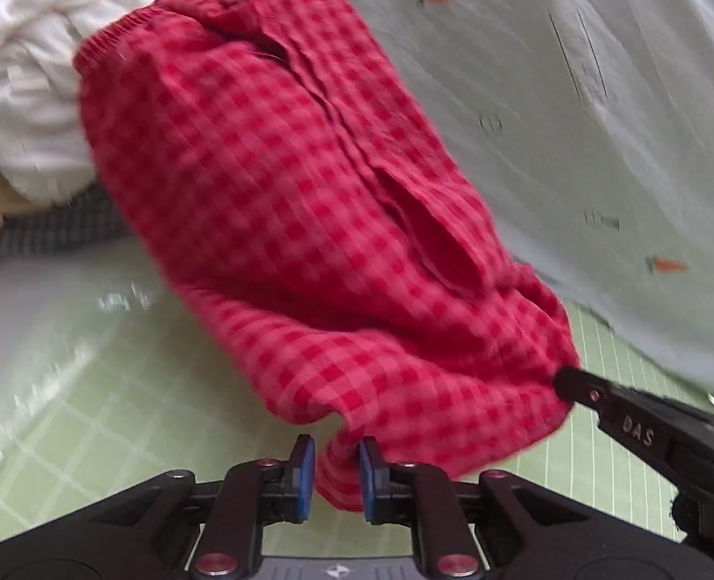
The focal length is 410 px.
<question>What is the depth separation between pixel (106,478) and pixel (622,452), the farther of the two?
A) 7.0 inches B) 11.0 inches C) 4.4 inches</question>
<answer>A</answer>
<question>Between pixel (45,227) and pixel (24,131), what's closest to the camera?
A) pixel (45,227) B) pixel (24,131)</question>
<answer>B</answer>
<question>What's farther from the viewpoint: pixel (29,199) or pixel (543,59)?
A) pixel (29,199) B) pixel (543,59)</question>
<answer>B</answer>
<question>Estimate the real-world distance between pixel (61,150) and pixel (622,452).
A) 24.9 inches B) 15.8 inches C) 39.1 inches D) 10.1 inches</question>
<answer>A</answer>
